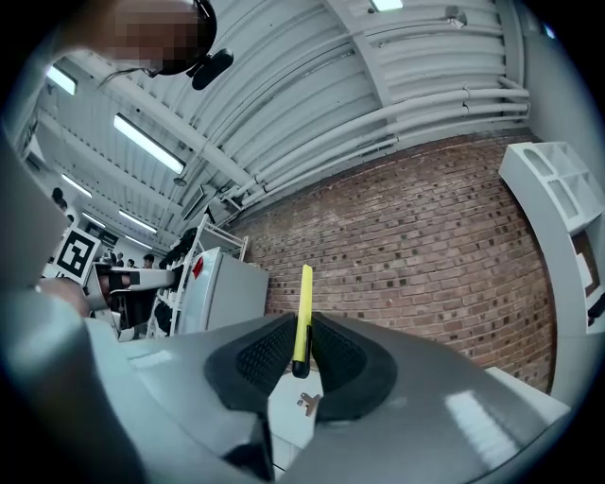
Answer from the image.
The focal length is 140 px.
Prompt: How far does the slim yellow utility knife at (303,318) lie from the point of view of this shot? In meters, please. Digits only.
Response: 0.108

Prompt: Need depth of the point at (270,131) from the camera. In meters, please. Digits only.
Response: 1.427

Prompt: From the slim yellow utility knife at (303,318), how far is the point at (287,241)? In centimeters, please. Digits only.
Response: 136.2

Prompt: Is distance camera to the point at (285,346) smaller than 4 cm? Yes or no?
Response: No

